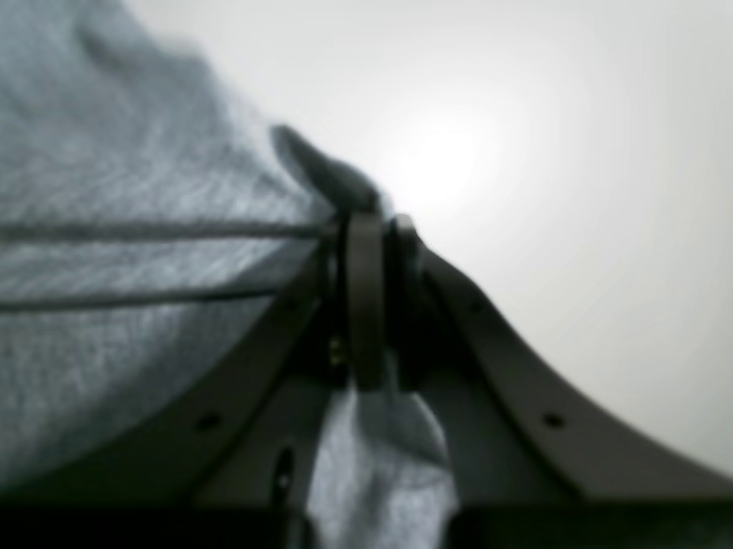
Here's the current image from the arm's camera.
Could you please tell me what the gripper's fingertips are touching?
A piece of fabric

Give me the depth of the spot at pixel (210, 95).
The depth is 13.7 centimetres.

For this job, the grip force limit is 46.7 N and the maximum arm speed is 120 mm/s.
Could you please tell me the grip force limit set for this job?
The grip force limit for this job is 46.7 N.

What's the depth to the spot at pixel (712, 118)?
I'd say 25.2 centimetres.

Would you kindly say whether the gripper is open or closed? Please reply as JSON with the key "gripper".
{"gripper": "closed"}

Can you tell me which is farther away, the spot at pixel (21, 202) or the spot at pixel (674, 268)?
The spot at pixel (674, 268), it's more distant.

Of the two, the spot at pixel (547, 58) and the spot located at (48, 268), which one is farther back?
The spot at pixel (547, 58) is the more distant one.

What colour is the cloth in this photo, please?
Bluish grey

